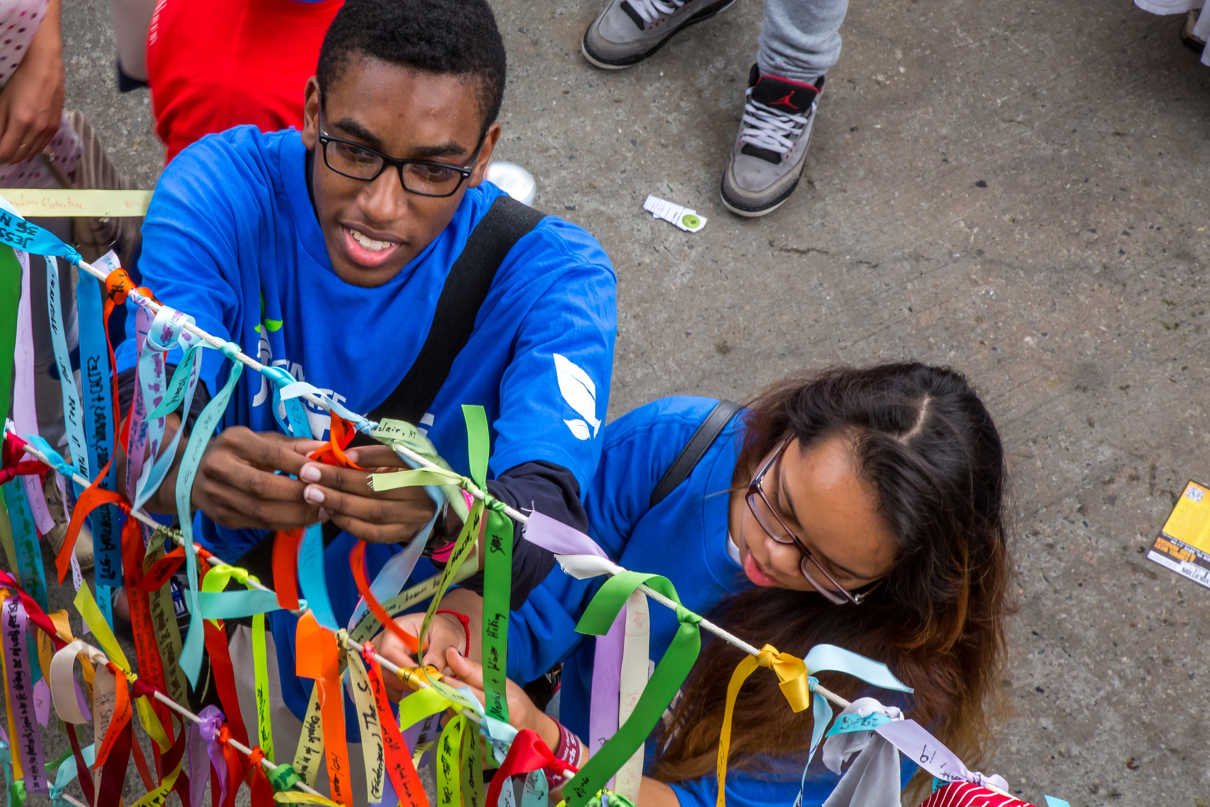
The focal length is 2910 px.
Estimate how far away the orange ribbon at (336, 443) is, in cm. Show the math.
Opposite edges: (321, 445), (364, 468)
True size ~ 3.4 cm
Size in the image = sqrt((364 - 321)**2 + (468 - 445)**2) = 49 px
Distance from the camera = focal length * true size / size in the image = 2910 * 3.4 / 49 = 201.9 cm
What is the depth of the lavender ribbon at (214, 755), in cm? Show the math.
Opposite edges: (217, 707), (222, 797)
True size ~ 6.6 cm
Size in the image = sqrt((222 - 217)**2 + (797 - 707)**2) = 90 px
Distance from the camera = focal length * true size / size in the image = 2910 * 6.6 / 90 = 213.4 cm
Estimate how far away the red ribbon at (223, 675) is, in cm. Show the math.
Opposite edges: (212, 621), (238, 741)
True size ~ 9.0 cm
Size in the image = sqrt((238 - 212)**2 + (741 - 621)**2) = 123 px
Distance from the camera = focal length * true size / size in the image = 2910 * 9.0 / 123 = 212.9 cm
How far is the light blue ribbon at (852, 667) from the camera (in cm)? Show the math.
Opposite edges: (806, 669), (913, 688)
True size ~ 7.4 cm
Size in the image = sqrt((913 - 806)**2 + (688 - 669)**2) = 109 px
Distance from the camera = focal length * true size / size in the image = 2910 * 7.4 / 109 = 197.6 cm
